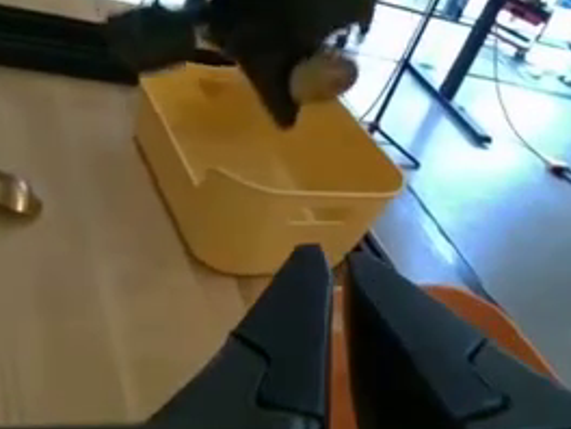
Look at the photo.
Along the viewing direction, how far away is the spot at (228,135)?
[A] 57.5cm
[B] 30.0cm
A
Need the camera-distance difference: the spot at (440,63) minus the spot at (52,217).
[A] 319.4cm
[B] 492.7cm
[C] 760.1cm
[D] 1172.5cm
A
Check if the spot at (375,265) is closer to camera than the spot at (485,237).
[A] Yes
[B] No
A
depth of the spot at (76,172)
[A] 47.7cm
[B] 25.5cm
A
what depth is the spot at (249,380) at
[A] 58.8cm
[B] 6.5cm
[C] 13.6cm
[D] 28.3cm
B
